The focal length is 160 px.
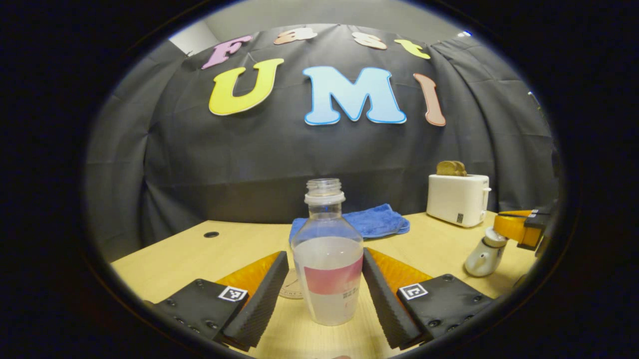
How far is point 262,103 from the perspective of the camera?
1.687 feet

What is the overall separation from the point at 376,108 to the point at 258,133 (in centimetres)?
44.4

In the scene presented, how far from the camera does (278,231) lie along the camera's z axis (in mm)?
513

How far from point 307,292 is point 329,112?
559 mm

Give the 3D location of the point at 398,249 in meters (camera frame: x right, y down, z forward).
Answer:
(0.186, 0.180, 0.318)

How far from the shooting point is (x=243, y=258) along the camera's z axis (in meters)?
0.33

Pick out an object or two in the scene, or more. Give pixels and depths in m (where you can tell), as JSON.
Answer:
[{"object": "worktop", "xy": [239, 244], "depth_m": 0.404}, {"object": "teapot", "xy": [483, 255]}, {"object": "bottle", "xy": [328, 259], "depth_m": 0.111}, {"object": "coaster", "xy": [291, 288], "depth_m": 0.214}]

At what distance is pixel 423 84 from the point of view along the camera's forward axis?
0.49m

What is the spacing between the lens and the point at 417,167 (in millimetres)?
520

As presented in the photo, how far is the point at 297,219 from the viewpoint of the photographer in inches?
21.63

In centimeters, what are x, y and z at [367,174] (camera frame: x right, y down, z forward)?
(16.3, -3.5, 53.3)

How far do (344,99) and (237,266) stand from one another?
26.10 inches

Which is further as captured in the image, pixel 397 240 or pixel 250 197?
pixel 250 197

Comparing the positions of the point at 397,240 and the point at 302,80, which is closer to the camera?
the point at 397,240

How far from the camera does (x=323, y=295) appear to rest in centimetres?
11.2

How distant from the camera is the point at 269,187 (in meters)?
0.55

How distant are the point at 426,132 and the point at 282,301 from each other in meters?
0.74

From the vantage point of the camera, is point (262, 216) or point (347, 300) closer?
point (347, 300)
